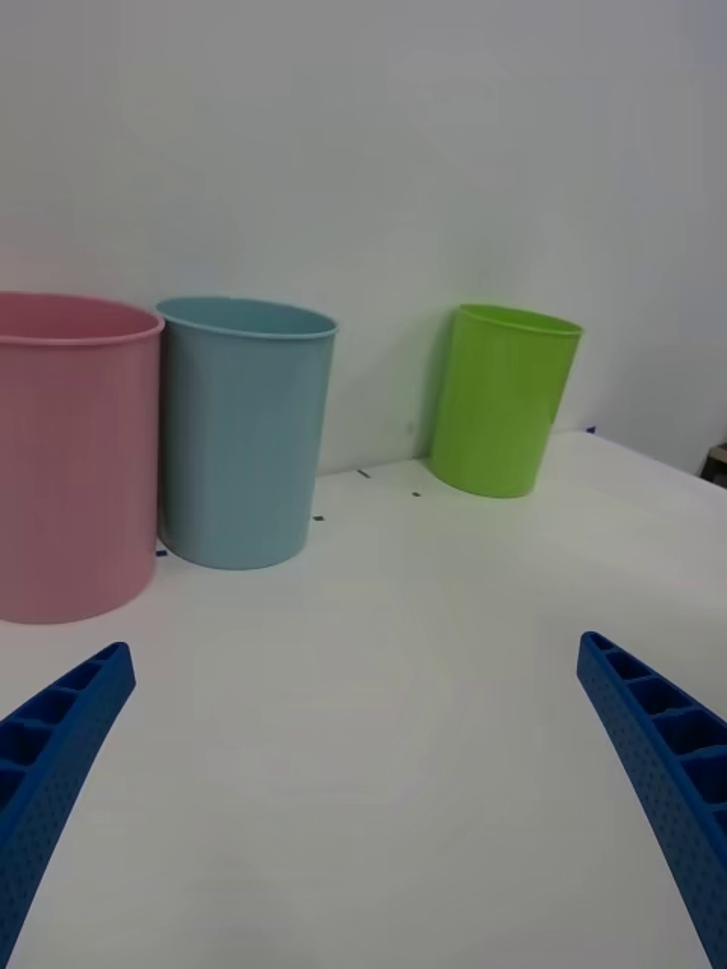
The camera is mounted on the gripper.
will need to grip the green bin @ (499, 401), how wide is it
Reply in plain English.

6.1 in, roughly.

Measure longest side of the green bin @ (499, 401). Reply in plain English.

Roughly 10.2 in at its longest.

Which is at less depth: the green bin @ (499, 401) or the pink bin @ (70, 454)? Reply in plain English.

The pink bin is closer.

